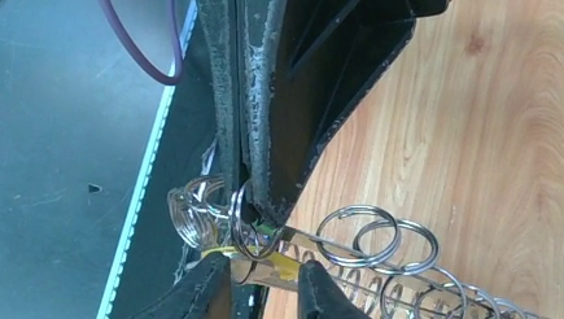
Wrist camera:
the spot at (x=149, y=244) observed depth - 44.4 cm.
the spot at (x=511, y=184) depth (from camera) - 36.9 cm.
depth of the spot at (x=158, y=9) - 54.2 cm.
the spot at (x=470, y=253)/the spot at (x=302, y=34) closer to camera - The spot at (x=302, y=34).
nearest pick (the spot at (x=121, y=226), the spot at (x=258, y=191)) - The spot at (x=258, y=191).
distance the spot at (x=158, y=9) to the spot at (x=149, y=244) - 23.2 cm.
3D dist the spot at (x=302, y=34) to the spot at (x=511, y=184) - 27.1 cm.
